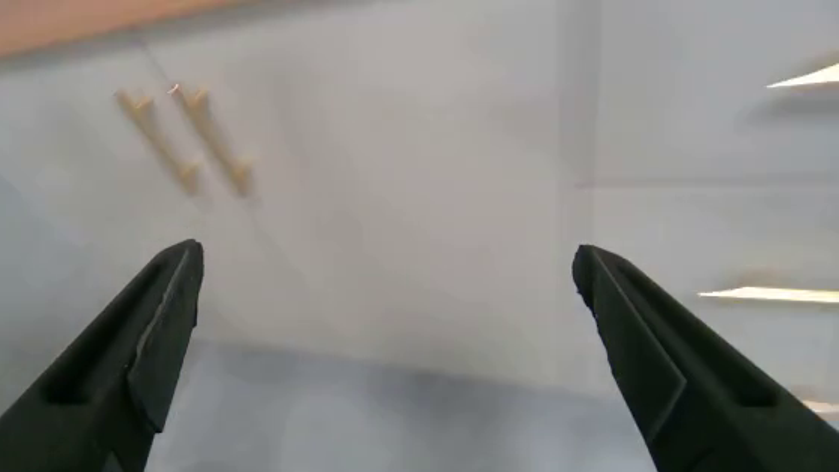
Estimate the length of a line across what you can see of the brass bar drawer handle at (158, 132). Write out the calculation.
Real span ~ 12.1 cm
Opposite edges: (130, 96), (196, 181)
Apparent span = sqrt((196 - 130)**2 + (181 - 96)**2) = 108 px
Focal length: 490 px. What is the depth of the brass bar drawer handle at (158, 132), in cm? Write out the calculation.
Depth = focal length * real span / apparent span = 490 * 12.1 / 108 = 54.9 cm
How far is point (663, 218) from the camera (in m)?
0.47
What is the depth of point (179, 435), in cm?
105.7
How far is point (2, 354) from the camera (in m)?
0.80
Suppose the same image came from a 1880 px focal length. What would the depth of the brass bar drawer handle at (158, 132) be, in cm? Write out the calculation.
Depth = focal length * real span / apparent span = 1880 * 12.1 / 108 = 210.6 cm
